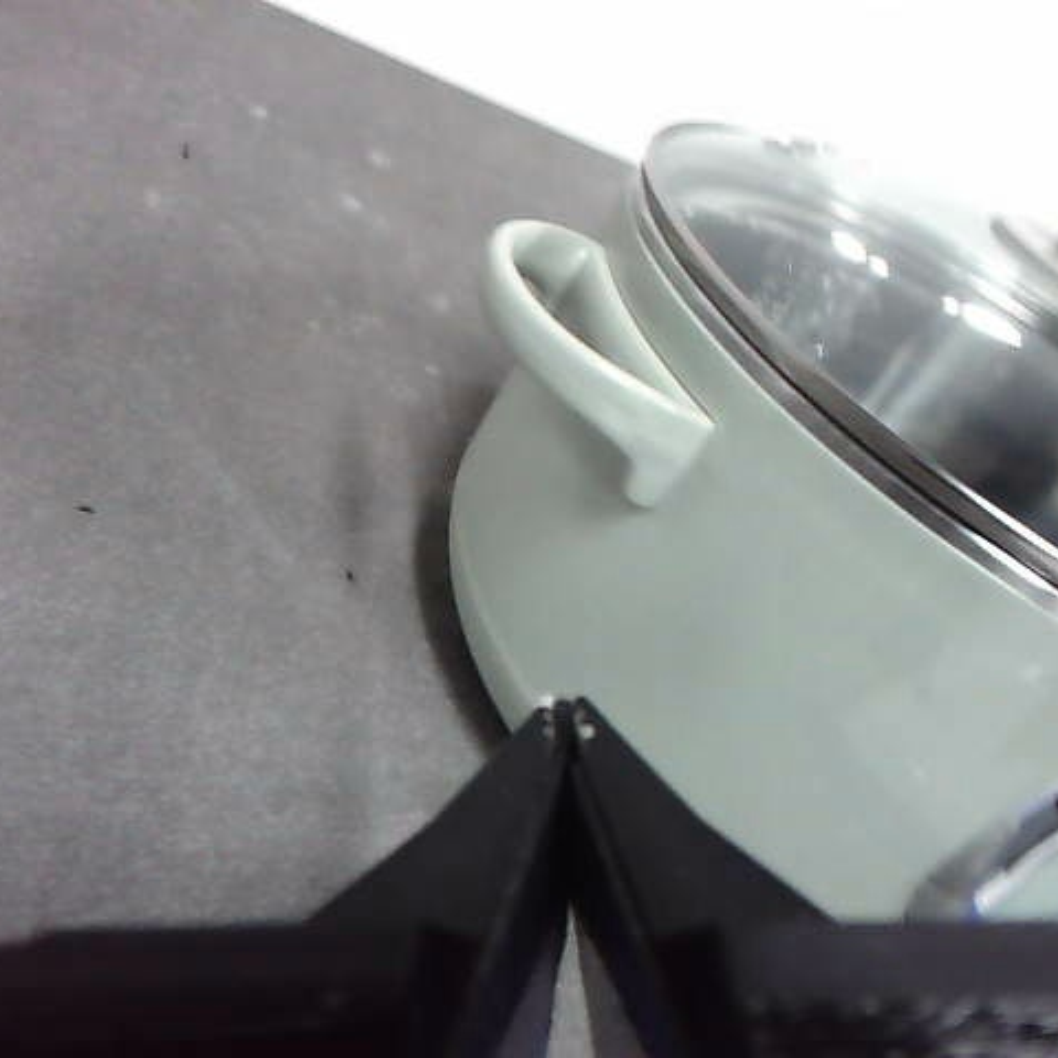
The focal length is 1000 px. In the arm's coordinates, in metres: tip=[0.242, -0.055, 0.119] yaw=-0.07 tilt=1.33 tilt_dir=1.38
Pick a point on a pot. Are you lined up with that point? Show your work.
Pot: pixel (836, 640)
Where the gripper would land if it went straight down: below the image
Offset right in the image ≈ 0.061 m
Offset up in the image ≈ 0.051 m
Image right, in the arm's axes = (cos(yaw), sin(yaw)) = (cos(-0.07), sin(-0.07)) = (0.998, -0.070)
Image up, in the arm's axes = (-sin(yaw), cos(yaw)) = (0.070, 0.998)
Move = offset right × image right + offset up × image up = 0.061 × (0.998, -0.070) + 0.051 × (0.070, 0.998) = (0.064, 0.047) m
New position = tip + move = (0.242, -0.055) + (0.064, 0.047) = (0.306, -0.008) m
Distance to move = √(0.064² + 0.047²) = 0.079 m
Lined up (within 0.02 m)? 0.079 ≥ 0.02, so no
